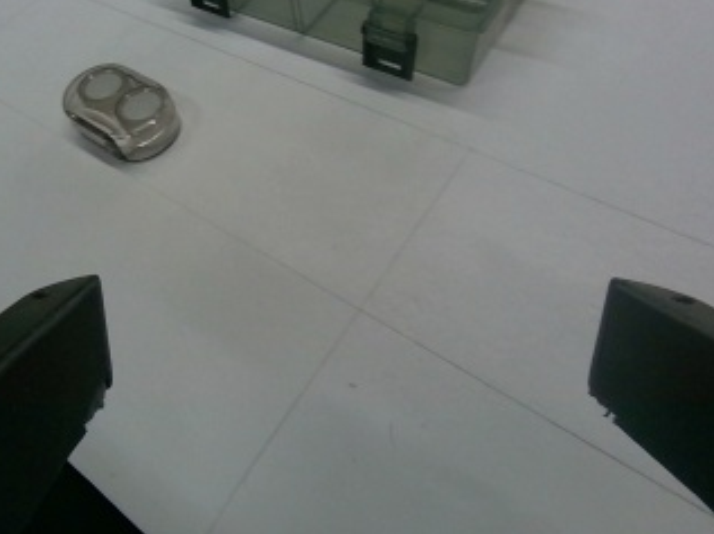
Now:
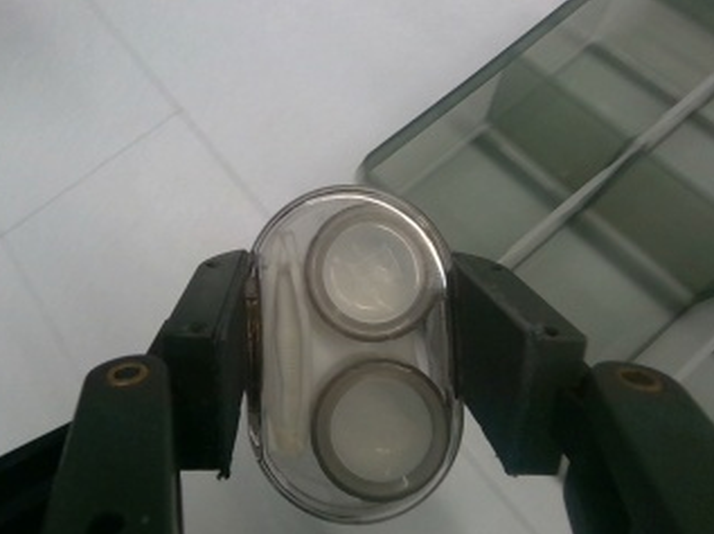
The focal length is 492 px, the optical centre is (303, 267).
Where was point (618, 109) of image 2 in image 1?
out of view
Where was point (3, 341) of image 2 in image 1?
out of view
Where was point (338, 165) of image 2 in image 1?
out of view
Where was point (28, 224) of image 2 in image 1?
out of view
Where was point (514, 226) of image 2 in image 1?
out of view
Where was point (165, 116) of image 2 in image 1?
out of view
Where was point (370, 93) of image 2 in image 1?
out of view
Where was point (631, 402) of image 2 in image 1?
on the gripper
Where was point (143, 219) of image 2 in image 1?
[42, 36]
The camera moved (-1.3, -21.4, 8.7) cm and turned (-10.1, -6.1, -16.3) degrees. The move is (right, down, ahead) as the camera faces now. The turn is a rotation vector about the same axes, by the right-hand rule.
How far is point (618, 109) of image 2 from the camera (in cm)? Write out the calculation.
Same point in image 1: out of view, so can't triangulate
Depth by eye ≈ 18.8 cm
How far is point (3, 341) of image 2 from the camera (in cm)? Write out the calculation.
Same point in image 1: out of view, so can't triangulate
Depth by eye ≈ 18.9 cm
